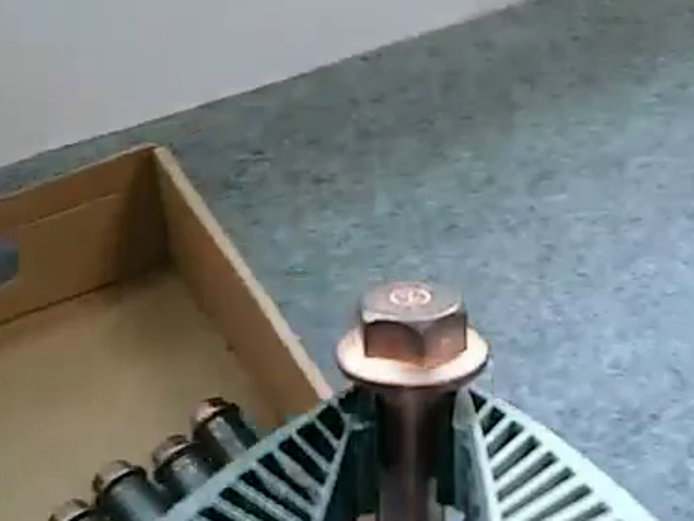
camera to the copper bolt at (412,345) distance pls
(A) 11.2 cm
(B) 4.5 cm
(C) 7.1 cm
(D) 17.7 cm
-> A
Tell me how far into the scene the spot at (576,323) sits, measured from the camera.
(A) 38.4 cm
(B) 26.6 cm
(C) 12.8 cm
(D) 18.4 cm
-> A
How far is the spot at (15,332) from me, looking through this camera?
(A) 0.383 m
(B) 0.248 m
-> A
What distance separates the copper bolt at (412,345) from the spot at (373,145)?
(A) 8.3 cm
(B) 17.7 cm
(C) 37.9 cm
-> C
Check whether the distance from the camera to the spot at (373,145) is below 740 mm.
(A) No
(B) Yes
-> B
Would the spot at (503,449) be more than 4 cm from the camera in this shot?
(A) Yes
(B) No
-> A
